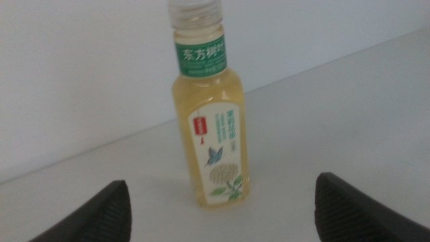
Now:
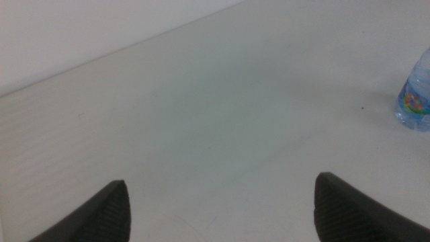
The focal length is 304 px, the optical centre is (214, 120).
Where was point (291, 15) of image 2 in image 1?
[350, 94]
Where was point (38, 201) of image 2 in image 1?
out of view
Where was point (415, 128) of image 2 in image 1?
out of view
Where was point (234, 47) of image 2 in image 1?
[279, 133]
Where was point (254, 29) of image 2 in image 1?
[303, 111]
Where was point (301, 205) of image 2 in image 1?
out of view
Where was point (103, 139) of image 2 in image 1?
out of view
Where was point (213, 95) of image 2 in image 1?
[252, 202]
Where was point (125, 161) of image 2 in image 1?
out of view
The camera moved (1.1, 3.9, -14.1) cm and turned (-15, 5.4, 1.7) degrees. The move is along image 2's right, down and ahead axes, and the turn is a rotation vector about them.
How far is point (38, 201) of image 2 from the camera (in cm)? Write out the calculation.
In image 1: out of view, so can't triangulate
Depth by eye: about 37.7 cm
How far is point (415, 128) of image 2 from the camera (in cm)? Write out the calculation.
In image 1: out of view, so can't triangulate
Depth by eye: about 39.7 cm
